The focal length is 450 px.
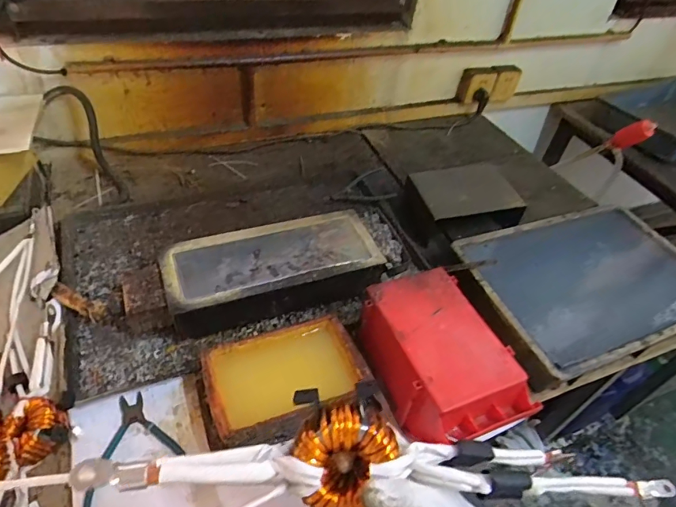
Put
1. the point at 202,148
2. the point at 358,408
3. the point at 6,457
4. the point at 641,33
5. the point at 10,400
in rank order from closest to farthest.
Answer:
the point at 358,408 → the point at 6,457 → the point at 10,400 → the point at 202,148 → the point at 641,33

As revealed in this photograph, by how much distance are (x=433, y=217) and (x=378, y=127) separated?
458mm

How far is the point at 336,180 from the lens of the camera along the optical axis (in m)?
1.039

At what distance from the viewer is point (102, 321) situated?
0.692m

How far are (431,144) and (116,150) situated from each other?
2.639ft

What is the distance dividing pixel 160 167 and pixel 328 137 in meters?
0.425

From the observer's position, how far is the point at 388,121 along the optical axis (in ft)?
4.150

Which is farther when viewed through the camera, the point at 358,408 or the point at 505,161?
the point at 505,161

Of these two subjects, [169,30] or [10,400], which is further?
[169,30]

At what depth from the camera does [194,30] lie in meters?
0.935

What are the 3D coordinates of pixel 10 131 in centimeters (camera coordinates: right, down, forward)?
(-58.5, -21.8, 79.9)

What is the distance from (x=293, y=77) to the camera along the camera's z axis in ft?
3.531

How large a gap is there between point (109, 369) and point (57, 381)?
64mm

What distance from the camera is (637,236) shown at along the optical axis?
93.5cm

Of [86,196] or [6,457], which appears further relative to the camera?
[86,196]

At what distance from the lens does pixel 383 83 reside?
121.8cm

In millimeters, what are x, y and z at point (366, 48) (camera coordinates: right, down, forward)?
(72, -516, 1125)

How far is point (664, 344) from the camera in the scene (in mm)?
792

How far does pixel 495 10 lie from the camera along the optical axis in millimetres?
1180

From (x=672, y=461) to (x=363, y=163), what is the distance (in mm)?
1475

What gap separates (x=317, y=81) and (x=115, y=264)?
65.2 centimetres

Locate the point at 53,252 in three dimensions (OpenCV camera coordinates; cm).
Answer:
(-45.7, -0.1, 71.9)

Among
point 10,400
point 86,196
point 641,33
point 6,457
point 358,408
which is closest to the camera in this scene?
point 358,408
